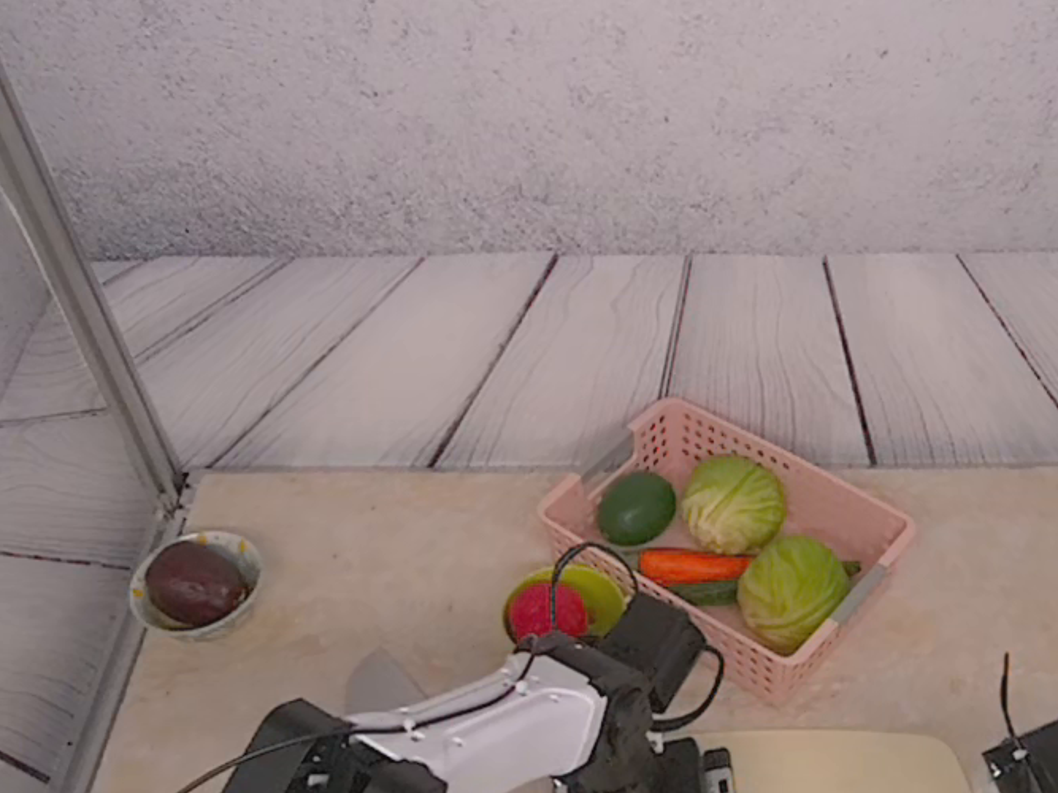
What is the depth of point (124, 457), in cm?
121.1
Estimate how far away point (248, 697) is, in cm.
108.2
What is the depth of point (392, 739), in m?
0.569
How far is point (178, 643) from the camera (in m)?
1.069
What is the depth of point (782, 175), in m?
1.022
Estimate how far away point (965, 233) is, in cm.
106.1
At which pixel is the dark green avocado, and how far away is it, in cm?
(635, 506), 115.0 cm
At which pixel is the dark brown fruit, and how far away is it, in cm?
(191, 581), 106.5 cm
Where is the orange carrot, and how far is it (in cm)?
(663, 565), 112.0 cm
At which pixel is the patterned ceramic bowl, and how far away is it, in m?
(243, 549), 1.118 m
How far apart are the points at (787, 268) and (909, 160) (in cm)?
14.2
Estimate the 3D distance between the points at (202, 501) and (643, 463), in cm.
46.3
